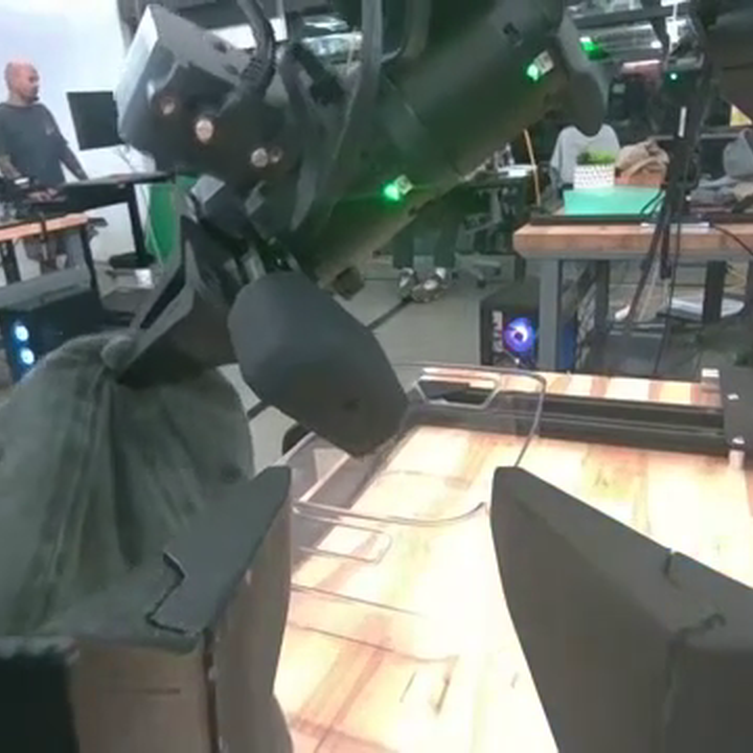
Query: If the end effector travels 60 millimeters straight along where it's pointed, does it stop short of the grey fabric at (101, 459)? Write 1 for yes and 0 for no.
Result: 1
Query: Left or right of the claw is the grey fabric at (101, 459)? Answer in a sentence.
Result: To reach the grey fabric at (101, 459), the hand has to go left.
